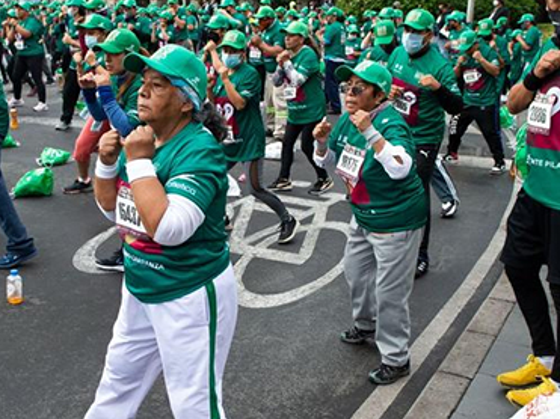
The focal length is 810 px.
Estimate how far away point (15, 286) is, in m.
6.066
